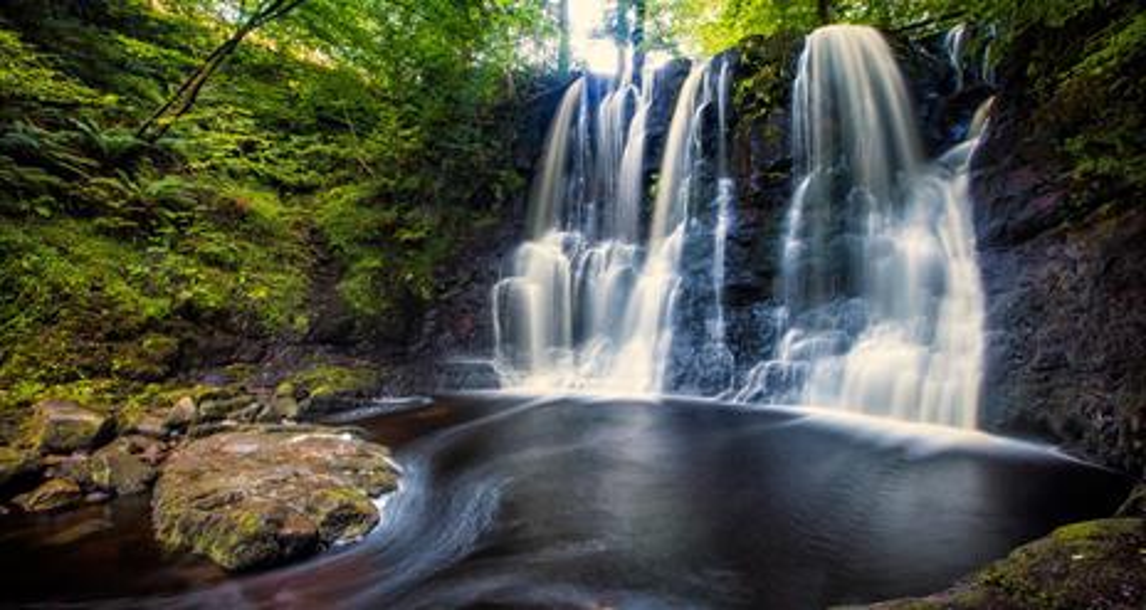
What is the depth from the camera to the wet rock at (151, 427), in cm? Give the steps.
Edge pixels: (132, 425), (167, 432)
Actual size across the line of sight ≈ 38.1 cm
Size in the image = √((167 - 132)² + (432 - 425)²) = 36 px
Focal length ≈ 560 px
Distance = focal length · actual size / size in the image = 560 · 38.1 / 36 = 592.7 cm
